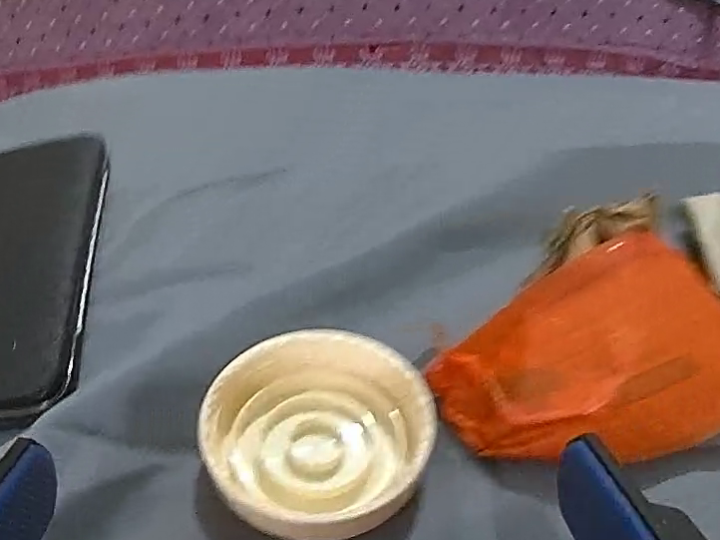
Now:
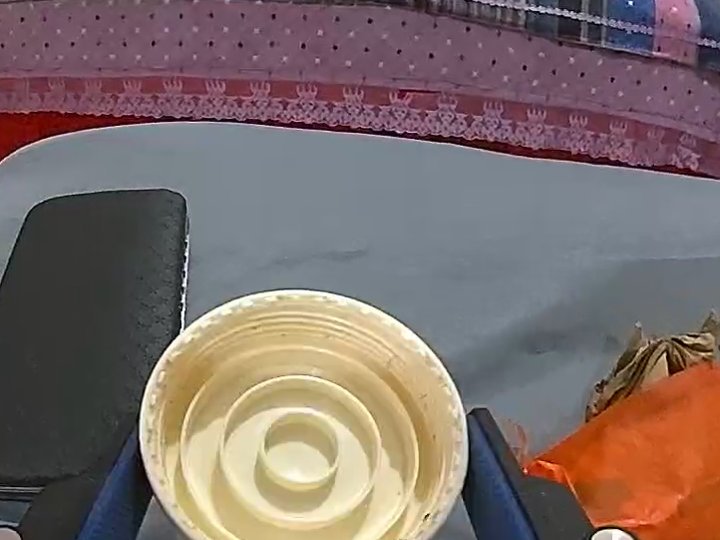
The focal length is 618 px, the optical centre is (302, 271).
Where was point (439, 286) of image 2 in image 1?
[355, 194]
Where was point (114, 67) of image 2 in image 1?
[86, 54]
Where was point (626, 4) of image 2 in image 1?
out of view
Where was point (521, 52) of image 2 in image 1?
out of view
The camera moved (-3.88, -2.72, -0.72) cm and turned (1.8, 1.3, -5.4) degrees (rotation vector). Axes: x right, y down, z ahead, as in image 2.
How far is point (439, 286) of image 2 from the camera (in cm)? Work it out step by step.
In image 1: (355, 194)
Lens distortion: small
Without the rotation = (355, 194) rotated by (-1.8, -1.3, 5.4) degrees = (347, 218)
Parallax in x = 347 - 439 = -92 px
Pixels from centre = 347 - 302 = 45 px
Depth = (focal length * move right - pixels from centre * move ahead) / parallax = (618 * (-3.88) - 45 * (-0.72)) / (-92) = (-2397.84 - (-32.4)) / (-92) = -2365.44 / (-92) = 25.7 cm
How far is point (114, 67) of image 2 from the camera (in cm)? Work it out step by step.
In image 1: (86, 54)
Lens distortion: too large to triangulate
Depth: about 98.4 cm
